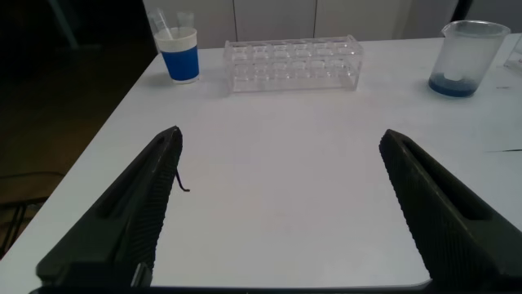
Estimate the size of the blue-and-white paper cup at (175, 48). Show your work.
Physical span ≈ 10.4 cm
Endpoints: (174, 28), (178, 83)
Apparent span = √((178 − 174)² + (83 − 28)²) = 55 px
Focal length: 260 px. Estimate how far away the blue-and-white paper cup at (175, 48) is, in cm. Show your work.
Depth = focal length × physical span / apparent span = 260 × 10.4 / 55 = 49.2 cm
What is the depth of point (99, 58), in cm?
276.3
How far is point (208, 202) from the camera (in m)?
0.307
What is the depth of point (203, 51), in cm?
66.8
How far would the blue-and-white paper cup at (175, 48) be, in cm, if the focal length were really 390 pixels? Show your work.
Depth = focal length × physical span / apparent span = 390 × 10.4 / 55 = 73.7 cm
